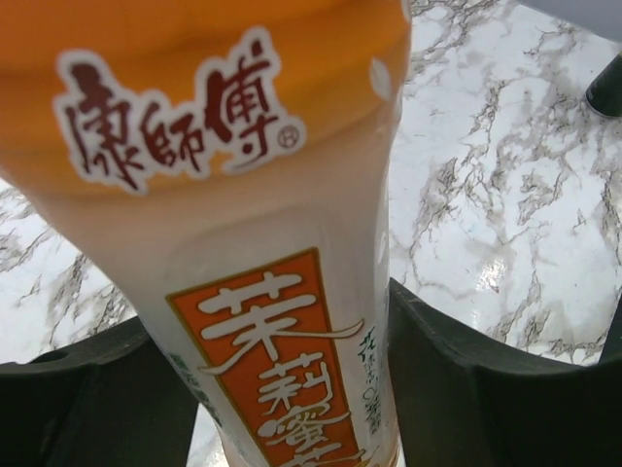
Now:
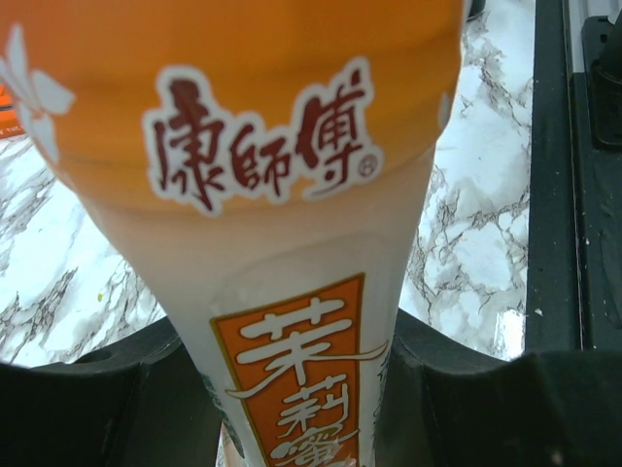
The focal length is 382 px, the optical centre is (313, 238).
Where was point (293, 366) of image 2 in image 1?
moved
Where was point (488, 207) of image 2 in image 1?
[568, 338]
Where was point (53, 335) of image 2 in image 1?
hidden
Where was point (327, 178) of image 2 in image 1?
moved
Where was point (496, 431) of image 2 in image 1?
on the gripper
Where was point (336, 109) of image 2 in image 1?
moved
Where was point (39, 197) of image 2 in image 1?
hidden
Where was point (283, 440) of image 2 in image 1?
moved
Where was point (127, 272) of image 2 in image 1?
hidden
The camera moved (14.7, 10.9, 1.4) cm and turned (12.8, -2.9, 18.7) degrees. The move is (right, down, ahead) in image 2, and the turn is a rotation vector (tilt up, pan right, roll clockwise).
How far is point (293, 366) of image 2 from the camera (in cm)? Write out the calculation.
Same point in image 1: it moved, so can't triangulate
Depth ≈ 7.0 cm
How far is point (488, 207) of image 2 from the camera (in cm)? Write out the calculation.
Same point in image 1: (568, 338)
Lens distortion: small
Corrected for the turn = (568, 338) rotated by (-12.8, 2.9, -18.7) degrees = (650, 337)
Parallax in x = 650 - 488 = 162 px
Pixels from centre = 650 - 313 = 337 px
Depth = (focal length * move right - pixels from centre * move ahead) / parallax = (382 * 14.7 - 337 * 1.4) / 162 = (5615.4 - 471.8) / 162 = 5143.6 / 162 = 31.8 cm
